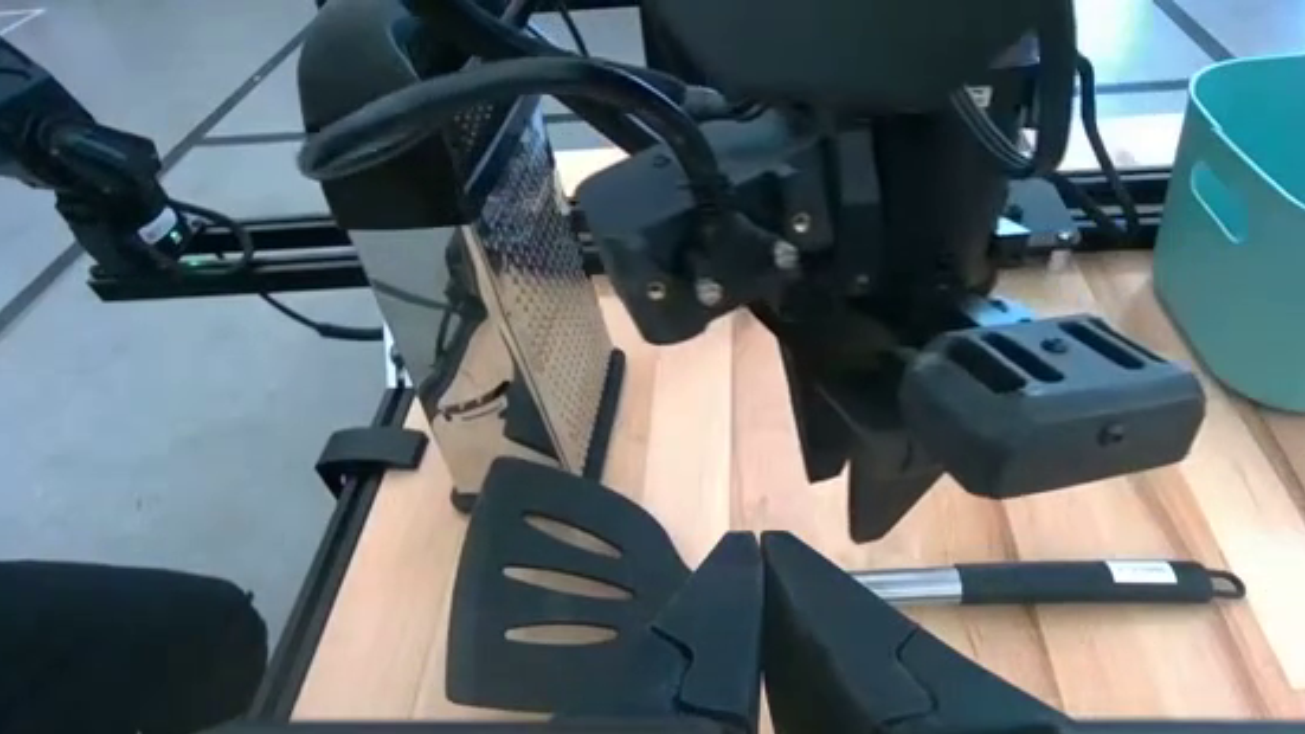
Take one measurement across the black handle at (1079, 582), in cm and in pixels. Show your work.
Real span ≈ 12.6 cm
Edges: (962, 582), (1242, 582)
Span in pixels = 1242 − 962 = 280 px
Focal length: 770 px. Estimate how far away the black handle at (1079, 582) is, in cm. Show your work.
Depth = focal length × real span / span in pixels = 770 × 12.6 / 280 = 34.6 cm
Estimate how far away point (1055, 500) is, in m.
0.38
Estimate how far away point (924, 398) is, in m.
0.16
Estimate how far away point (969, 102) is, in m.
0.17
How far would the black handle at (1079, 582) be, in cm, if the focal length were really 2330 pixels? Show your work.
Depth = focal length × real span / span in pixels = 2330 × 12.6 / 280 = 104.8 cm
